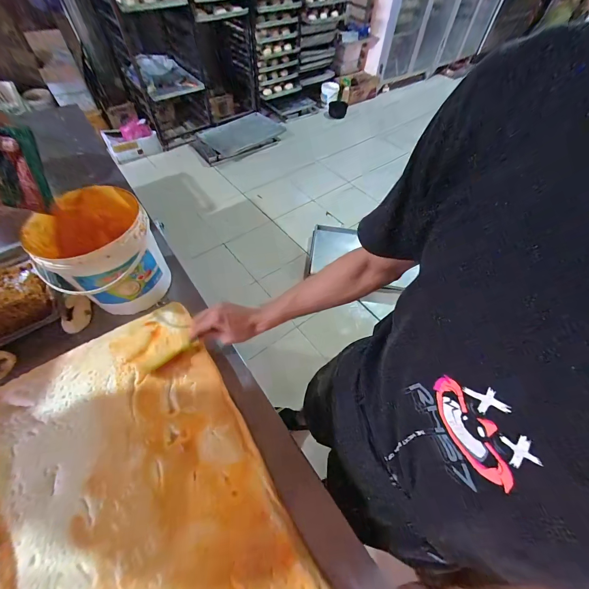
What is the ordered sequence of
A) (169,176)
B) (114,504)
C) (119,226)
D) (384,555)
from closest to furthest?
(114,504) → (384,555) → (119,226) → (169,176)

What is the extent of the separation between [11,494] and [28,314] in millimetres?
342

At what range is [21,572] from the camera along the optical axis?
367mm

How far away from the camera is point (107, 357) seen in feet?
1.721

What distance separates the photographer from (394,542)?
41.7 cm

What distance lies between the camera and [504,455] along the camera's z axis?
0.188 meters

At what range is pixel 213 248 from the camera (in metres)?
1.902

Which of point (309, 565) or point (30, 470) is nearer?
point (309, 565)

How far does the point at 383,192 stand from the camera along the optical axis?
2.599 metres

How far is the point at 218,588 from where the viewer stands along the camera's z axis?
1.179ft

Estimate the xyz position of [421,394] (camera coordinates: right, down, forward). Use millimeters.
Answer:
(118, 93, 256)

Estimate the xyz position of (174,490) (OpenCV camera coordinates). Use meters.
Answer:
(-0.184, 0.301, 0.423)

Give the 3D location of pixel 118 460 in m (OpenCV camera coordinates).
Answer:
(-0.281, 0.264, 0.439)

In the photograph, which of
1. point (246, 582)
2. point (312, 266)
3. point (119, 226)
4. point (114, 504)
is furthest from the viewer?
point (312, 266)

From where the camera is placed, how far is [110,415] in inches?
18.59

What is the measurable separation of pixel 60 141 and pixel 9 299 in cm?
95.2

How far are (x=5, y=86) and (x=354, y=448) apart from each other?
83.38 inches

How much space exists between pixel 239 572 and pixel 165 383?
0.297 m

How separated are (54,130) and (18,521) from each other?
1.382m

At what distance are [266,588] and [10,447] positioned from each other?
45.3 centimetres

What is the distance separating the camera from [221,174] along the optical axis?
8.428 ft

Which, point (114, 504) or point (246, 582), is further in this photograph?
point (114, 504)

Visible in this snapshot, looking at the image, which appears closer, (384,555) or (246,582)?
(246,582)
